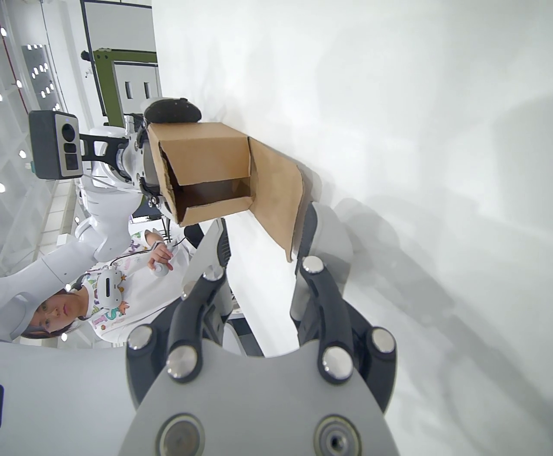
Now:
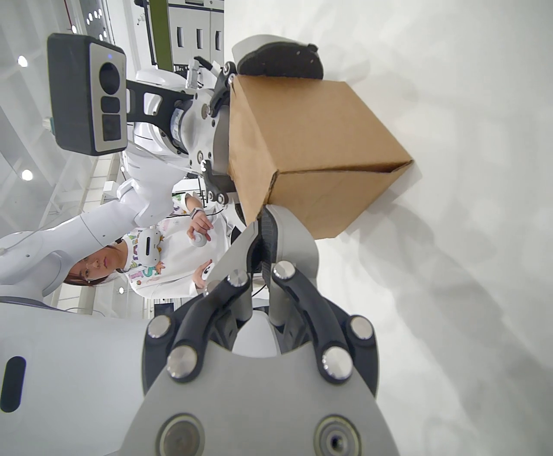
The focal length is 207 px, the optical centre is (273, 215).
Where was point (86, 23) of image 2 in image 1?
[31, 77]
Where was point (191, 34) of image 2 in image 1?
[139, 87]
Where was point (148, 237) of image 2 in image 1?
[108, 278]
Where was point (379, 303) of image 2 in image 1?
[266, 262]
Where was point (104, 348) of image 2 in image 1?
[73, 374]
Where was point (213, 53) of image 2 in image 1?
hidden
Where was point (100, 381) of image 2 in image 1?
[72, 402]
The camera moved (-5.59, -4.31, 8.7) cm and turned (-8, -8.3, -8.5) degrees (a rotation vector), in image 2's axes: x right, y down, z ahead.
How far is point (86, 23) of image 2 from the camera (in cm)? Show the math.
Match in image 1: (31, 77)
Lens distortion: too large to triangulate
Estimated depth ≈ 391.5 cm
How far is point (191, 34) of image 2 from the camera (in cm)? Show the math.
Match in image 1: (139, 87)
Lens distortion: too large to triangulate
Estimated depth ≈ 111.3 cm
